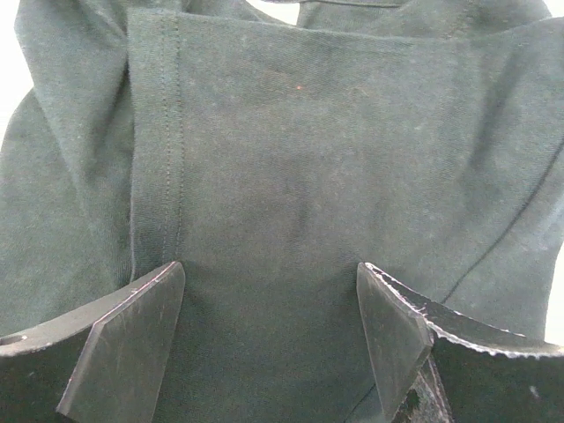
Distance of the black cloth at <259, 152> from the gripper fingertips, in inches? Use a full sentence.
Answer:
From the fingertips, the distance to the black cloth at <259, 152> comes to 2.0 inches.
